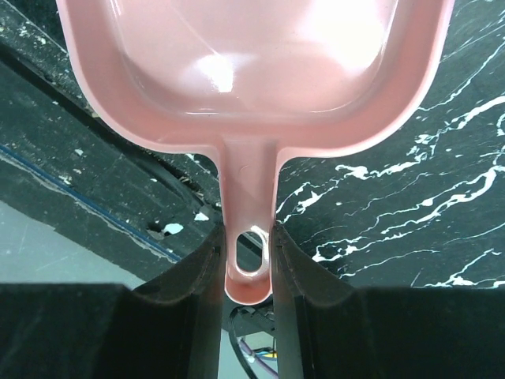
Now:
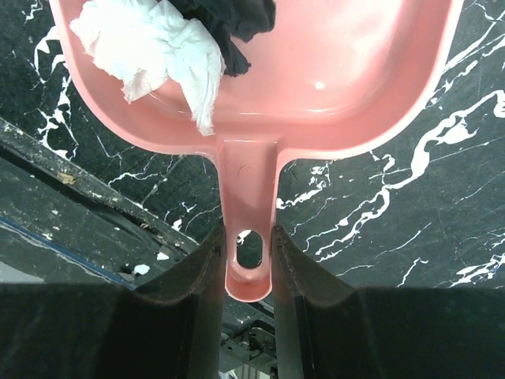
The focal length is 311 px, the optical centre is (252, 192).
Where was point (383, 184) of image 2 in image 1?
[494, 164]
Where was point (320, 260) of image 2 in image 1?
[384, 239]
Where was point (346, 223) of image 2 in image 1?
[430, 203]
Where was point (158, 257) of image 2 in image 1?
[197, 218]
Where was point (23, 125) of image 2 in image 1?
[52, 29]
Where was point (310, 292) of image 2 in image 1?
on the gripper
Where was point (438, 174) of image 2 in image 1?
out of view
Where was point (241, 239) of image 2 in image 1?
[302, 208]
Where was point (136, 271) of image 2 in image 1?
[166, 229]
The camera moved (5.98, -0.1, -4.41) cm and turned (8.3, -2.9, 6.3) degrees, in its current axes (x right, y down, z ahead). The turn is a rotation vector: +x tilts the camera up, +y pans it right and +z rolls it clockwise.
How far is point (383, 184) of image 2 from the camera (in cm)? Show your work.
In image 1: (494, 164)
Lens distortion: small
With the camera's turn undone = (494, 164) rotated by (-8.3, 2.9, -6.3) degrees = (516, 181)
Parallax in x = 516 - 383 = 133 px
Pixels from centre = 516 - 252 = 264 px
Depth = (focal length · move right - pixels from centre · move ahead) / parallax = (311 · 5.98 - 264 · (-4.41)) / 133 = (1859.78 - (-1164.24)) / 133 = 3024.02 / 133 = 22.7 cm
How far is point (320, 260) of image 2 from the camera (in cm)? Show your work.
In image 1: (384, 239)
Lens distortion: small
With the camera's turn undone = (384, 239) rotated by (-8.3, 2.9, -6.3) degrees = (415, 271)
Parallax in x = 415 - 320 = 95 px
Pixels from centre = 415 - 252 = 163 px
Depth = (focal length · move right - pixels from centre · move ahead) / parallax = (311 · 5.98 - 163 · (-4.41)) / 95 = (1859.78 - (-718.83)) / 95 = 2578.61 / 95 = 27.1 cm
